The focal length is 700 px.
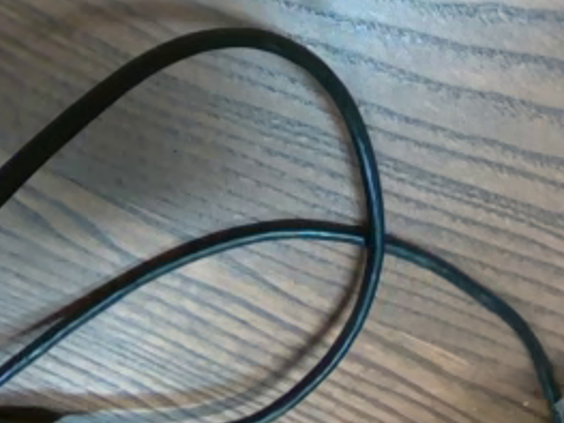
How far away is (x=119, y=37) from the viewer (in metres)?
0.183

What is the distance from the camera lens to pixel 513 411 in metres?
0.261

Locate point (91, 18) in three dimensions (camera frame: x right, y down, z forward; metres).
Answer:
(-0.051, -0.051, 0.180)

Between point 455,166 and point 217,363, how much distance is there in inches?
3.88

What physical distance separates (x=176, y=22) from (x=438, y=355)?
5.60 inches

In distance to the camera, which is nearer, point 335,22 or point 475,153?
point 335,22

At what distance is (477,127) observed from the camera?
214mm

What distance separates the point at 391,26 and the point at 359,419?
0.136 m

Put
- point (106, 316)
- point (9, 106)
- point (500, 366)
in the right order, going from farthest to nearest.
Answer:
point (500, 366), point (106, 316), point (9, 106)

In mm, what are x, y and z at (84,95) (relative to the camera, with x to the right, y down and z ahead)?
(-54, -32, 187)

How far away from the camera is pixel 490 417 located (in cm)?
26.0

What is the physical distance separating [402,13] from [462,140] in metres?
0.044

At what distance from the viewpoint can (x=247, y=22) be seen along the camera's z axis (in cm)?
18.9

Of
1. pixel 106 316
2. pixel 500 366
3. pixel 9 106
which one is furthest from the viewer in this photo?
pixel 500 366

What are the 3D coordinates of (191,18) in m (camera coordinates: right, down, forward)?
(-0.024, -0.052, 0.185)

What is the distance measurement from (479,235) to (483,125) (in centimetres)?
3.6

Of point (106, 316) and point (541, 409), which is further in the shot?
point (541, 409)

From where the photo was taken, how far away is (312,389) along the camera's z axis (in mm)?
237

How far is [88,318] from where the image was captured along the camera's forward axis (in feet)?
0.698

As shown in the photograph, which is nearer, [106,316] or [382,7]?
[382,7]

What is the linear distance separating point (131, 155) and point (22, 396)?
89 mm

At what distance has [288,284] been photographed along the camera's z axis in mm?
222

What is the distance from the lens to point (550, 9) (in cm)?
20.3
